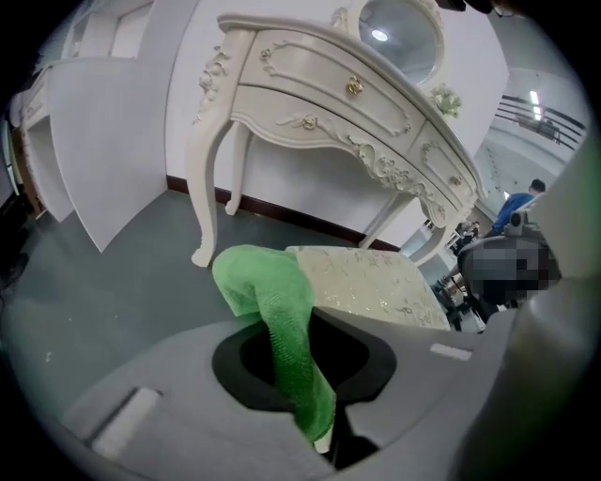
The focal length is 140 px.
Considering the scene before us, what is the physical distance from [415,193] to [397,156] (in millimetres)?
140

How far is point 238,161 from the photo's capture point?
1.884 feet

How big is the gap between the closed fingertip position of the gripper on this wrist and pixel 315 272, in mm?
66

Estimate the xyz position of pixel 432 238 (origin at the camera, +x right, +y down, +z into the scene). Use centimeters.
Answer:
(61.7, 0.3, 52.2)

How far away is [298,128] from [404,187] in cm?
32.2

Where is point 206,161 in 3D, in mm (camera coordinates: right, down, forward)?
(-213, -173, 264)

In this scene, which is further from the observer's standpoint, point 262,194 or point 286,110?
point 262,194

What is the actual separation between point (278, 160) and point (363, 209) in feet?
2.04

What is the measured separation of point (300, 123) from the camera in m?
0.23

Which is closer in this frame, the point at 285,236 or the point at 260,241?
the point at 260,241

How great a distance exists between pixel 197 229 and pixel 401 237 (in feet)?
4.85

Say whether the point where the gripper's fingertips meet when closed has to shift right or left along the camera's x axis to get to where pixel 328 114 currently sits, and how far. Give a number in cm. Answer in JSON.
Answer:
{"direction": "right", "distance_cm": 4.6}

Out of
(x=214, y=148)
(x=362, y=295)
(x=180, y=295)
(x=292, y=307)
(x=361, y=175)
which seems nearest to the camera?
(x=292, y=307)

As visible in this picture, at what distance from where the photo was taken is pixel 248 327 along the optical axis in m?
0.07

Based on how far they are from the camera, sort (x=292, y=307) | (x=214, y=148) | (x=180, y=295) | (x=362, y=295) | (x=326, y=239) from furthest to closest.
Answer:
(x=326, y=239), (x=180, y=295), (x=214, y=148), (x=362, y=295), (x=292, y=307)

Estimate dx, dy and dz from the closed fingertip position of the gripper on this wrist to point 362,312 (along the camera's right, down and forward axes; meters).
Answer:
(0.066, 0.037, 0.042)

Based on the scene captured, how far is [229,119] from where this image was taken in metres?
0.23

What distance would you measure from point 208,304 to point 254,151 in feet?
2.42

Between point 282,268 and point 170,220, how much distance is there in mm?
866

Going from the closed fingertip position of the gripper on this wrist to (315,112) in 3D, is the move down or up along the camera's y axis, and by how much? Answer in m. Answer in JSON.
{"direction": "up", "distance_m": 0.289}

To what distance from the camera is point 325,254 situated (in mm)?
205

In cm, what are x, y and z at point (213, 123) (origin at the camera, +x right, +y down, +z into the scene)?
(-18.0, -23.7, 21.9)

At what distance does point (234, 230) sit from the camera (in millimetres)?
741

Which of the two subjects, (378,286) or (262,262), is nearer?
(262,262)

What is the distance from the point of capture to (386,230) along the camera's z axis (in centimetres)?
102.6

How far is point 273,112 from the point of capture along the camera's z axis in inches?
8.26

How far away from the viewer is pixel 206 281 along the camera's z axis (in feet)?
1.67
